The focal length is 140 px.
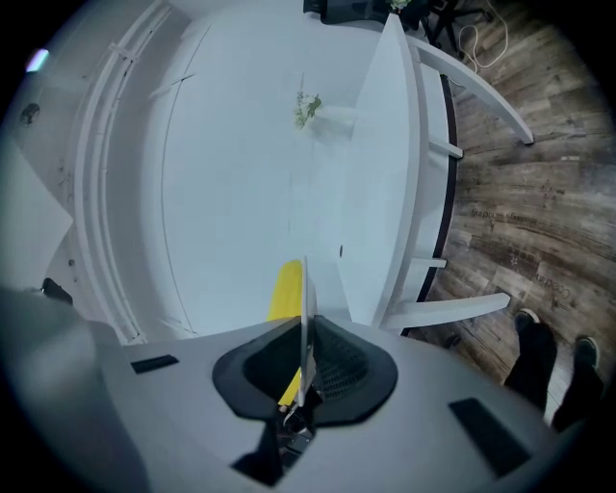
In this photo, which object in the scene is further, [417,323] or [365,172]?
[365,172]

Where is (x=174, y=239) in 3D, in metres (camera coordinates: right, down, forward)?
(-1.201, -0.063, 1.035)

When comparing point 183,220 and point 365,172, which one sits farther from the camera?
point 183,220

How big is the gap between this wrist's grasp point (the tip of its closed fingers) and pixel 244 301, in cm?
125.2

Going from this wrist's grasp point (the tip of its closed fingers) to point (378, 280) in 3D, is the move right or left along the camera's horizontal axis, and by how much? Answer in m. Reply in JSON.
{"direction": "right", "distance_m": 0.173}

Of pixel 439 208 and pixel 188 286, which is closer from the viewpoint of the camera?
pixel 439 208

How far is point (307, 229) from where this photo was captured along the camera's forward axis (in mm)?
921

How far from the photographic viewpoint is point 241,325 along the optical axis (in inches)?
49.48

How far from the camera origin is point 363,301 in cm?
39.7

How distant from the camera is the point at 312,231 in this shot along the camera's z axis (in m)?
0.923

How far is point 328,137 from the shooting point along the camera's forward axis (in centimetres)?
73.9

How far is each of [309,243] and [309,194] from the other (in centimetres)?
31.2

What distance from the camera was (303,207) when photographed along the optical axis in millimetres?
882

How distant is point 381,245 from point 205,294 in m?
1.499

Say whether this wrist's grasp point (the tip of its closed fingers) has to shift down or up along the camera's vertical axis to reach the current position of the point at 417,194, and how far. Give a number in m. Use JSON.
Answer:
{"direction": "up", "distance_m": 0.147}

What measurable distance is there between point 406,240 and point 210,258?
1279 mm

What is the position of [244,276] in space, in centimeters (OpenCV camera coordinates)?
(-49.5, 24.0, 107.1)

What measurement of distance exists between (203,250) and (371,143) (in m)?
1.298

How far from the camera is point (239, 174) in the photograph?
0.849 metres

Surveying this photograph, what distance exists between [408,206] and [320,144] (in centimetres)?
75.4

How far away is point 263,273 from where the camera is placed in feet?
3.439

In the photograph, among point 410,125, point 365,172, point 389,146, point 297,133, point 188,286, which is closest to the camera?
point 410,125

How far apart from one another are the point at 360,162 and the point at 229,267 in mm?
1113

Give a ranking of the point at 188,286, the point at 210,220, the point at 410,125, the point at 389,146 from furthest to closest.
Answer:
the point at 188,286 > the point at 210,220 > the point at 389,146 > the point at 410,125

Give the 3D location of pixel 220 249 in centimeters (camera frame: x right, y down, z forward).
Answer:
(-67.2, 2.8, 102.0)

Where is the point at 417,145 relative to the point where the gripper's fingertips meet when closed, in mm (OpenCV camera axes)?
(205, -236, 90)

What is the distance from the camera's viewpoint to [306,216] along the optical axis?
0.896 meters
